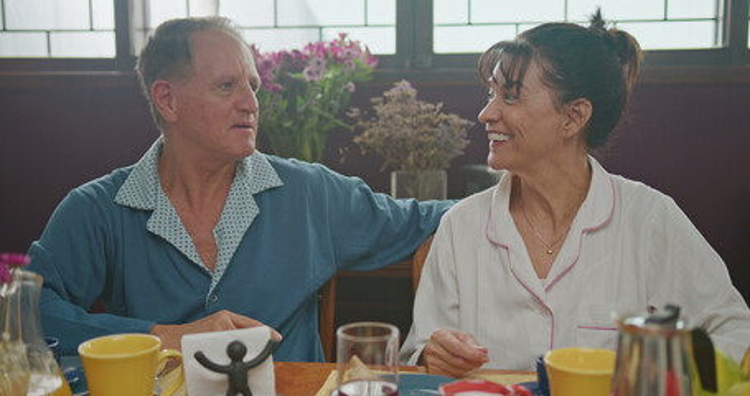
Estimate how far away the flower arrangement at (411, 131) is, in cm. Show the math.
Edges: (352, 124), (473, 124)
True span ~ 37.9 cm
Span in the image = 473 - 352 = 121 px
Focal length ~ 770 px
Depth = focal length * true span / span in the image = 770 * 37.9 / 121 = 241.2 cm
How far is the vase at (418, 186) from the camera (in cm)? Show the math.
Edges: (390, 186), (447, 184)
True span ~ 17.5 cm
Span in the image = sqrt((447 - 390)**2 + (186 - 184)**2) = 57 px
Depth = focal length * true span / span in the image = 770 * 17.5 / 57 = 236.4 cm
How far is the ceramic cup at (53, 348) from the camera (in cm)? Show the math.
Edges: (45, 338), (60, 364)
True span ~ 4.4 cm
Span in the image = sqrt((60 - 45)**2 + (364 - 338)**2) = 30 px
Depth = focal length * true span / span in the image = 770 * 4.4 / 30 = 112.9 cm
